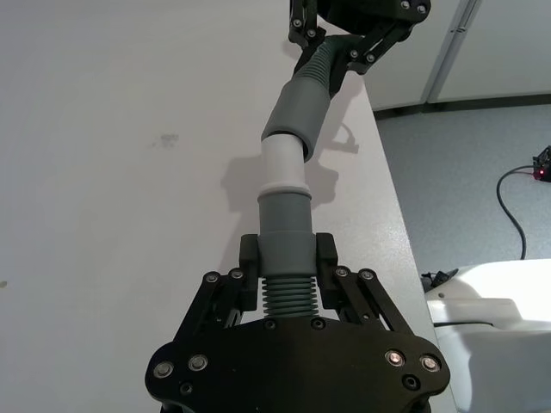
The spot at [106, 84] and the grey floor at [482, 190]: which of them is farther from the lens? The grey floor at [482, 190]
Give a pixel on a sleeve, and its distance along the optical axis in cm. [297, 113], 17 centimeters
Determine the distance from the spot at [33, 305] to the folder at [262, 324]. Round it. I can't tell, because I don't see any folder.
